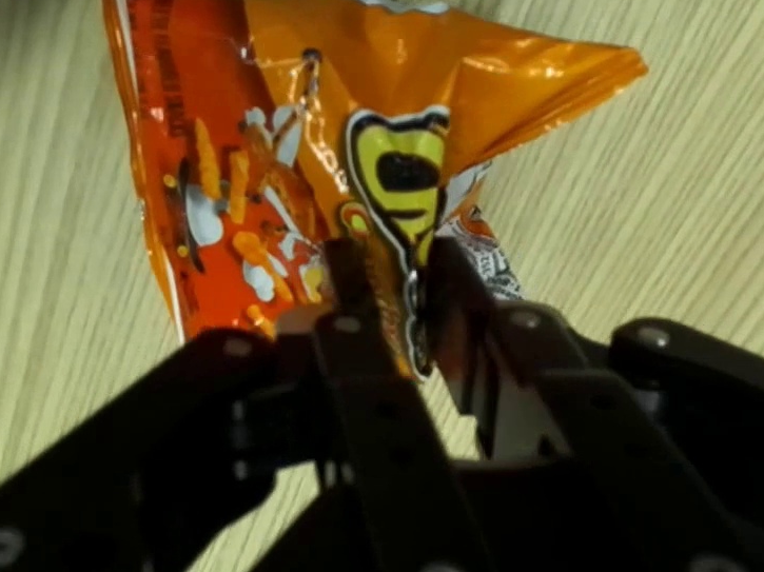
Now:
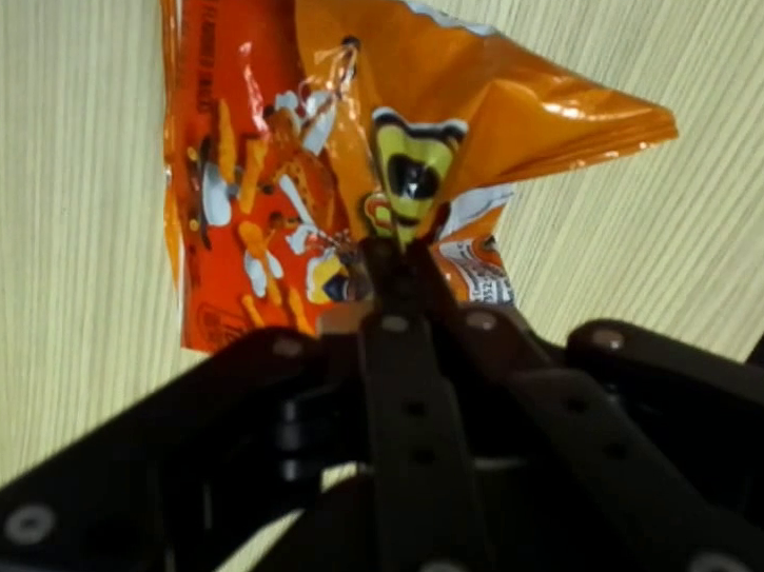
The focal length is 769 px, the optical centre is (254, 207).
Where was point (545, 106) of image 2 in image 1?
moved
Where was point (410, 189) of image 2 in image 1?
moved
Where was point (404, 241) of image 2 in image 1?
moved
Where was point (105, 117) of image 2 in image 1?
out of view
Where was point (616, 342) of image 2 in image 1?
on the gripper
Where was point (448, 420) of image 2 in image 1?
on the gripper
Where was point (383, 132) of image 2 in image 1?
moved
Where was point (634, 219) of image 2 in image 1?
hidden
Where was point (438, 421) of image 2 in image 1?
on the gripper
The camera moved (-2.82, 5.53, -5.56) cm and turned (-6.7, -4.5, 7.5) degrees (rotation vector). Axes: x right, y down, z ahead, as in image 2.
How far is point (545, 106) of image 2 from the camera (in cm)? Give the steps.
In image 1: it moved, so can't triangulate
Depth by eye ≈ 14.4 cm
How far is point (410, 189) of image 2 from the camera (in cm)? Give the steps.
In image 1: it moved, so can't triangulate
Depth by eye ≈ 14.9 cm
